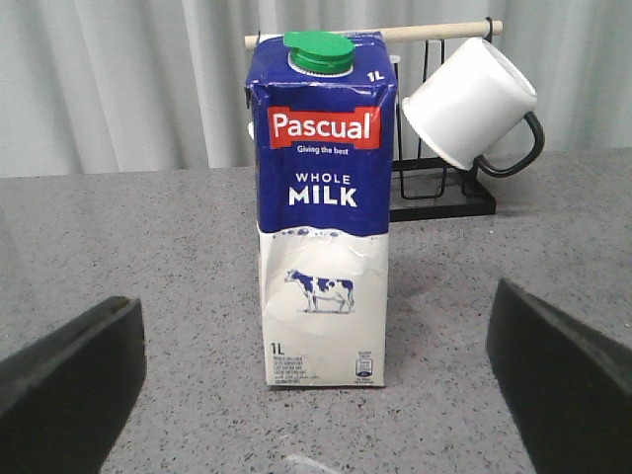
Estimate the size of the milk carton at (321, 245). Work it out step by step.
Real span ≈ 20.7 cm
Edge pixels: (321, 33), (321, 385)
Apparent span = 385 - 33 = 352 px
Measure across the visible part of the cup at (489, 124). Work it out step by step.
Real span ≈ 11.8 cm
Edge pixels: (437, 69), (527, 165)
Apparent span = √((527 - 437)² + (165 - 69)²) = 132 px
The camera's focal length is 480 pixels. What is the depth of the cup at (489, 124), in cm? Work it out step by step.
Distance = focal length × real span / apparent span = 480 × 11.8 / 132 = 42.9 cm
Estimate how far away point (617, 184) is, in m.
0.55
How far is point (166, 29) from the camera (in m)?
0.59
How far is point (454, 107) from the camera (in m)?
0.42
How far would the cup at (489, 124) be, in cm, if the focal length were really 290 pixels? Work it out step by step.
Distance = focal length × real span / apparent span = 290 × 11.8 / 132 = 25.9 cm
